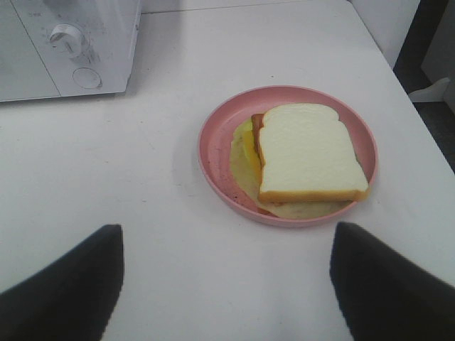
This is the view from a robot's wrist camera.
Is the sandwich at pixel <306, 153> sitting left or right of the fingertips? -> right
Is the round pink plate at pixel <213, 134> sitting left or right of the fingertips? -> left
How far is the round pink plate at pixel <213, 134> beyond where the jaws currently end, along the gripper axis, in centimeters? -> 34.0
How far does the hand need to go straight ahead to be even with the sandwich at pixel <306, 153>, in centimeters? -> 26.0
